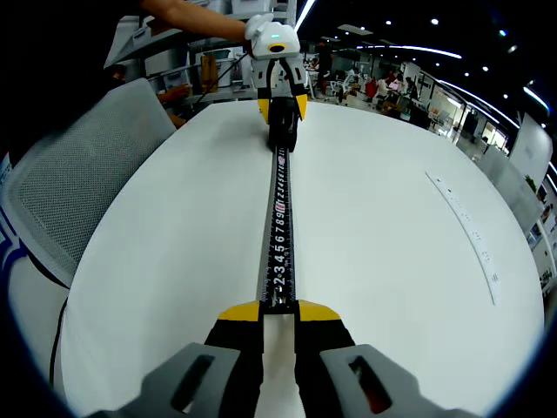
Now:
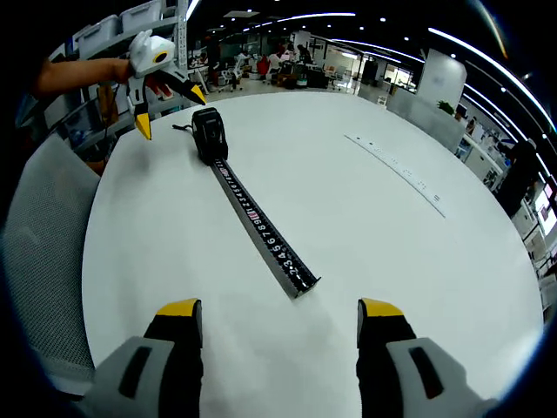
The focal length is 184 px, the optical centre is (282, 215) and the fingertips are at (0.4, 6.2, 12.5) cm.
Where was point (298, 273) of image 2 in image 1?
[281, 286]
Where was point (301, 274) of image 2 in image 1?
[284, 288]
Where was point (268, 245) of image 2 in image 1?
[273, 241]
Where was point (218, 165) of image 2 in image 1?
[279, 153]
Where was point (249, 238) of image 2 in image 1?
[263, 226]
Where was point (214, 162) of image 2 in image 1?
[277, 149]
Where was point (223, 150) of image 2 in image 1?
[290, 141]
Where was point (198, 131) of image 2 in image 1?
[270, 113]
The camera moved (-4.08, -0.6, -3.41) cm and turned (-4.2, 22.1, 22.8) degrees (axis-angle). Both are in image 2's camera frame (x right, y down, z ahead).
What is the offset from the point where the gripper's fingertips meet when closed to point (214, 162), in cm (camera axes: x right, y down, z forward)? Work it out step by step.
Same point in image 1: (277, 149)
Lens distortion: too large to triangulate
Estimated depth ≈ 27.5 cm
Right of the camera ≈ -10.9 cm
Down from the camera ≈ -8.6 cm
Offset = (right, down, depth) − fingertips = (-10.9, -8.6, 27.5) − (0.4, 6.2, 12.5) = (-11.3, -14.8, 15.0) cm
Between the fingers? no
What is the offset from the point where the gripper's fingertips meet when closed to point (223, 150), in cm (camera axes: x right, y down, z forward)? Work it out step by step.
Same point in image 1: (290, 141)
Lens distortion: too large to triangulate
Estimated depth ≈ 27.5 cm
Right of the camera ≈ -9.5 cm
Down from the camera ≈ -10.6 cm
Offset = (right, down, depth) − fingertips = (-9.5, -10.6, 27.5) − (0.4, 6.2, 12.5) = (-9.9, -16.8, 15.0) cm
Between the fingers? no
